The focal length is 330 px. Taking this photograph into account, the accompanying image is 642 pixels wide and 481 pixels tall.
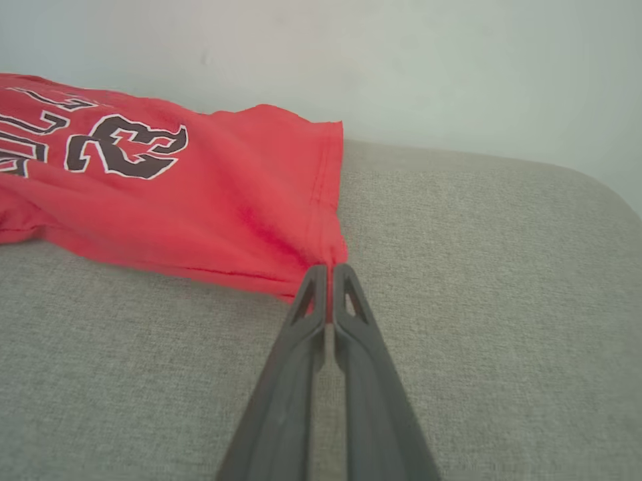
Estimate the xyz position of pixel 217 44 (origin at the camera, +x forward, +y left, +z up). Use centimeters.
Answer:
(40.2, 12.0, 22.8)

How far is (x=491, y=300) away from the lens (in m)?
0.19

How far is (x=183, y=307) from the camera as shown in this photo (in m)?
0.17

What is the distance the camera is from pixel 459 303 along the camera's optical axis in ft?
0.62

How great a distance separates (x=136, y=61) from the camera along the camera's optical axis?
0.42 metres

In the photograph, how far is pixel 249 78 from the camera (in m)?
0.42

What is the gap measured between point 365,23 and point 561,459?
0.41 metres

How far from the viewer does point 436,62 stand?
1.249 ft

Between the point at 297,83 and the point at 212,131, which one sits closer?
the point at 212,131

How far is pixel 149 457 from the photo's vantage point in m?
0.13

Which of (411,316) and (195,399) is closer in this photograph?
(195,399)

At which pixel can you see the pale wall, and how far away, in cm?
(515, 67), 37.0 cm

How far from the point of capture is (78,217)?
19.0 centimetres

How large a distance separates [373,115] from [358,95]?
0.103 ft

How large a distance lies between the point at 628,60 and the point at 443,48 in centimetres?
20.8

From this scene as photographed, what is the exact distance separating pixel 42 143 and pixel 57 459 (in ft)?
0.71

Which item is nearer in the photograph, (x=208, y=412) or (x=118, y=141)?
(x=208, y=412)

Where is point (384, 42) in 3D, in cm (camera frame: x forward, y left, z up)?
(37.5, -7.2, 22.1)
